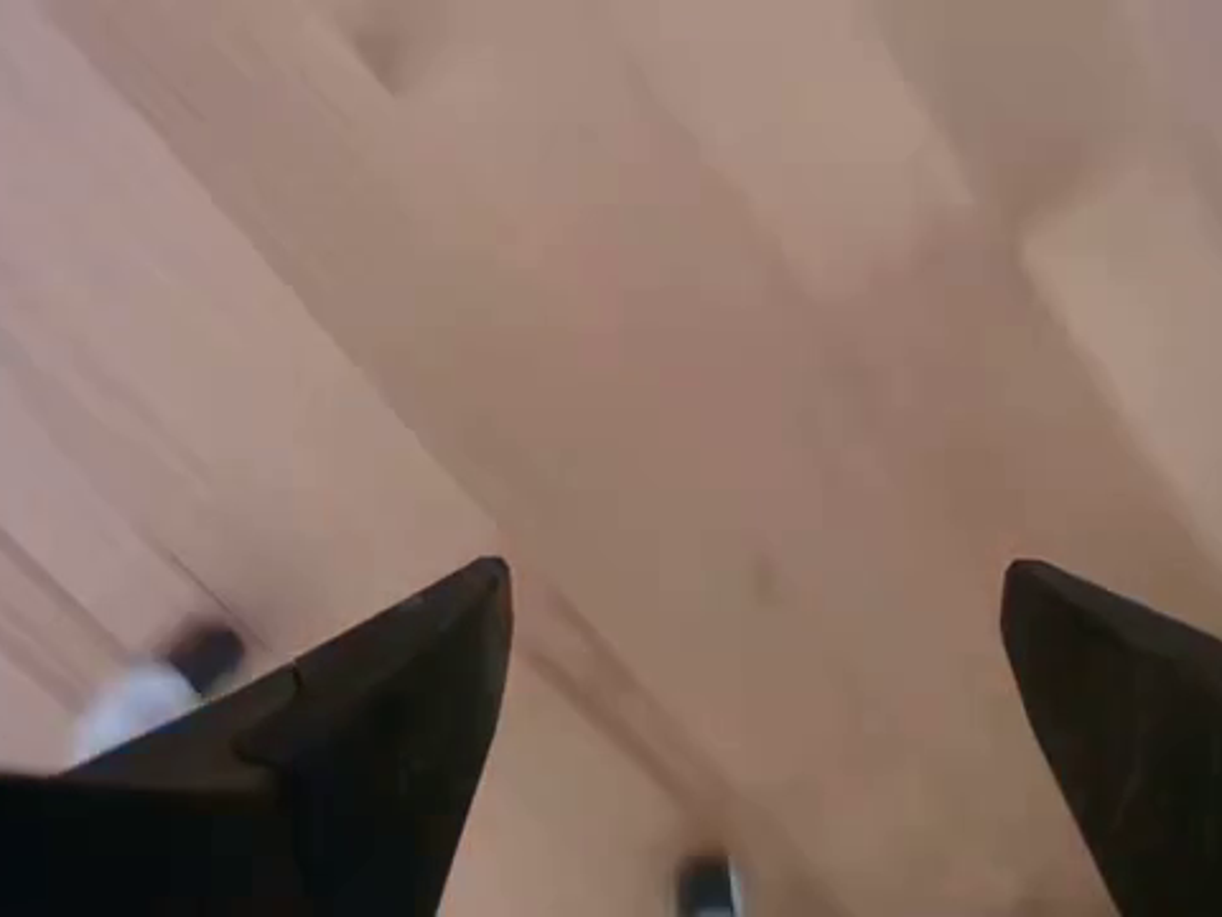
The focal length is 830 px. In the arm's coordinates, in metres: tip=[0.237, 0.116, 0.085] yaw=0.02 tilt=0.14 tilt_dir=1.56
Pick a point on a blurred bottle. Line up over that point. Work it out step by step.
Blurred bottle: pixel (141, 699)
Going straight down, the gripper lands at: (741, 449)
Gap right in the picture ≈ -0.155 m
Gap up in the picture ≈ -0.066 m
Picture right, in the arm's axes = (cos(yaw), sin(yaw)) = (cos(0.02), sin(0.02)) = (1.000, 0.020)
Picture up, in the arm's axes = (-sin(yaw), cos(yaw)) = (-0.020, 1.000)
Move = gap right * picture right + gap up * picture up = -0.155 * (1.000, 0.020) + (-0.066) * (-0.020, 1.000) = (-0.154, -0.069) m
New position = tip + move = (0.237, 0.116) + (-0.154, -0.069) = (0.083, 0.047) m
Length of the move = sqrt((-0.154)^2 + (-0.069)^2) = 0.169 m
Already lined up (within 0.02 m)? 0.169 >= 0.02, so no
